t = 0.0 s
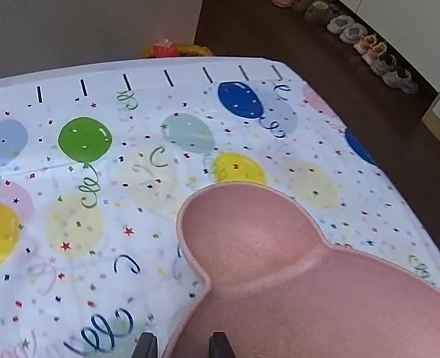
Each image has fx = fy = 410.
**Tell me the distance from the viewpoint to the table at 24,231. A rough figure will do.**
about 24 cm

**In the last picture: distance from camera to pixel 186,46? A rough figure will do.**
about 121 cm

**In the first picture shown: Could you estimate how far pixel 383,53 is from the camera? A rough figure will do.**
about 200 cm

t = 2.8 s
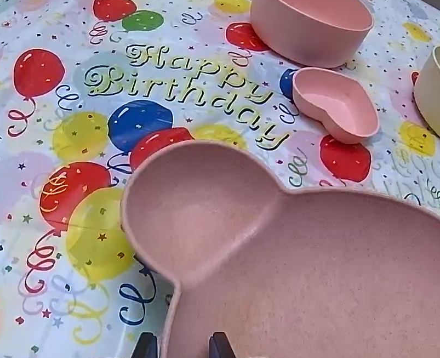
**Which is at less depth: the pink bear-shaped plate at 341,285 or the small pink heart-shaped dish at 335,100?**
the pink bear-shaped plate

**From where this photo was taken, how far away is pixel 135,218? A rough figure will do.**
about 17 cm

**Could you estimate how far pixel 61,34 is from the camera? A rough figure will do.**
about 31 cm

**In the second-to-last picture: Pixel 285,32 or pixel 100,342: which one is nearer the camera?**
pixel 100,342

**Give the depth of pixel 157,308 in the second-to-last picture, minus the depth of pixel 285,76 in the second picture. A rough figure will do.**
-11 cm

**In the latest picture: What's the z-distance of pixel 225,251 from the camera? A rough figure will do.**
about 18 cm

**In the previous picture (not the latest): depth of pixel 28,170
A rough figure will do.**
about 27 cm

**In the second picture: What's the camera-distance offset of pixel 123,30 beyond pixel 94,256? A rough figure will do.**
about 12 cm

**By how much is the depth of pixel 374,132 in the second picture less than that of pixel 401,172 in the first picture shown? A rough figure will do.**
126 cm

